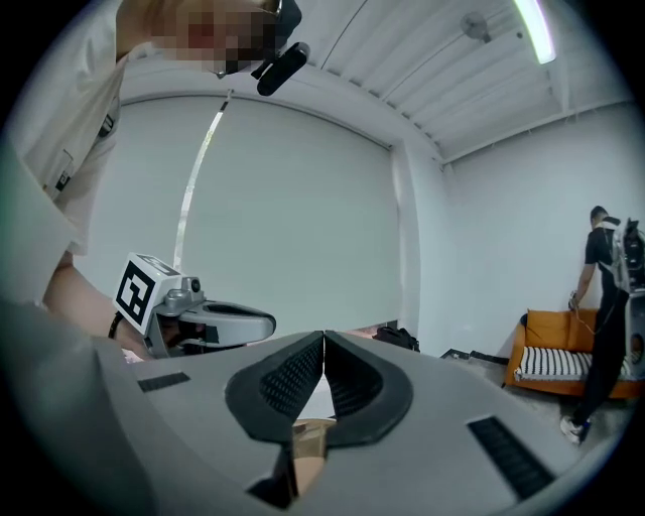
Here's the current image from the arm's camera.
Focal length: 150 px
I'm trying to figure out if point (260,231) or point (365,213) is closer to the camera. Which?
Closer: point (260,231)
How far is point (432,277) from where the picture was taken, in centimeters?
Approximately 133.6 centimetres.
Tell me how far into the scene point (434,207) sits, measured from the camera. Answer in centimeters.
Close to 148.0 centimetres.
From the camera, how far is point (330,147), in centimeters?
Looks like 116.8 centimetres.
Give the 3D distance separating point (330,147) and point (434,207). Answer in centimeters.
roughly 131.1 centimetres
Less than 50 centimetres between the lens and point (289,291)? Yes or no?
no
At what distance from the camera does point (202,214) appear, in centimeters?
That's 74.6 centimetres.
